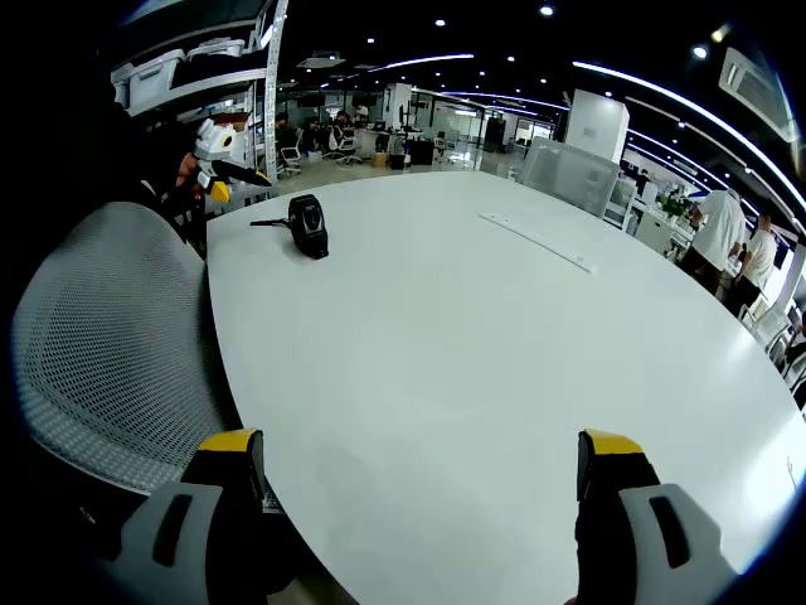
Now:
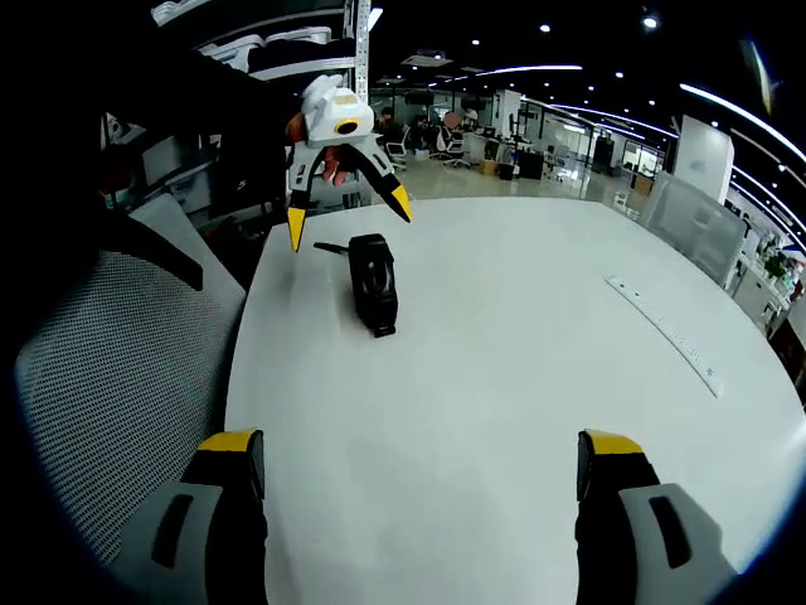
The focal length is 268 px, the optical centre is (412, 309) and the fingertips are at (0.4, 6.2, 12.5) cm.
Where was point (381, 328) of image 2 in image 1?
[319, 252]
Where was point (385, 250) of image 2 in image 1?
[317, 202]
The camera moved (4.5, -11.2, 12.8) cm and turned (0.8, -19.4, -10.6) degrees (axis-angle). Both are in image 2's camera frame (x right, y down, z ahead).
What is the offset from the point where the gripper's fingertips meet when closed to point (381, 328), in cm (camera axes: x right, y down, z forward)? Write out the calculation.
Same point in image 1: (319, 252)
Lens distortion: small
Corrected for the turn = (319, 252) rotated by (-0.8, 19.4, 10.6) degrees = (424, 251)
Shift in y = 251 − 328 = -77 px
Pixels from centre = 251 − 309 = -58 px
Depth = (focal length × move down − pixels from centre × move ahead) / shift = (268 × (-11.2) − (-58) × 12.8) / (-77) = (-3001.6 − (-742.4)) / (-77) = -2259.2 / (-77) = 29.3 cm
Right of the camera = (x − centre x) × depth / focal length = (381 − 412) × 29.3 / 268 = -3.4 cm
Down from the camera = (y − centre y) × depth / focal length = (328 − 309) × 29.3 / 268 = 2.1 cm
From the fingertips = (right, down, depth) − fingertips = (-3.4, 2.1, 29.3) − (0.4, 6.2, 12.5) = (-3.8, -4.1, 16.8) cm
Is that point where the fingertips would close? no
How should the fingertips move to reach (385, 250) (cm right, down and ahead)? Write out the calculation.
Same point in image 1: (317, 202)
Lens distortion: too large to triangulate
Depth by eye ≈ 27.8 cm
Right of the camera ≈ -2.8 cm
Down from the camera ≈ -6.3 cm
From the fingertips = (right, down, depth) − fingertips = (-2.8, -6.3, 27.8) − (0.4, 6.2, 12.5) = (-3.2, -12.5, 15.3) cm
Is that point where the fingertips would close? no
